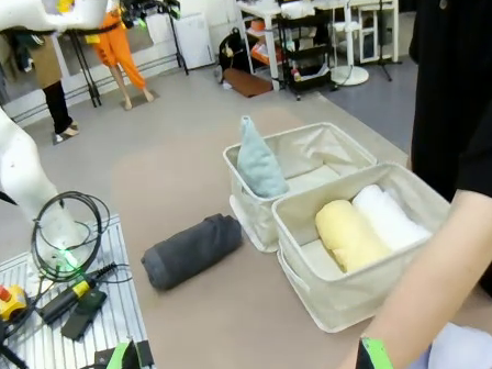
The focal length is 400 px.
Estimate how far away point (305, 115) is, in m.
3.01
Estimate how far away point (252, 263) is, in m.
0.80
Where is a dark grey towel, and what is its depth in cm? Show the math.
Position in the image: (178, 258)
Edge pixels: (148, 274), (240, 226)
Span in the image = √((240 − 148)² + (274 − 226)²) = 104 px
Actual span ≈ 21.1 cm
Distance from the camera = focal length × actual span ÷ span in the image = 400 × 21.1 ÷ 104 = 81.2 cm
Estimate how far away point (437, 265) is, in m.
0.39
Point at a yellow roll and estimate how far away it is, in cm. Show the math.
Position in the image: (351, 239)
Edge pixels: (329, 251), (368, 221)
Span in the image = √((368 − 329)² + (251 − 221)²) = 49 px
Actual span ≈ 9.3 cm
Distance from the camera = focal length × actual span ÷ span in the image = 400 × 9.3 ÷ 49 = 75.9 cm
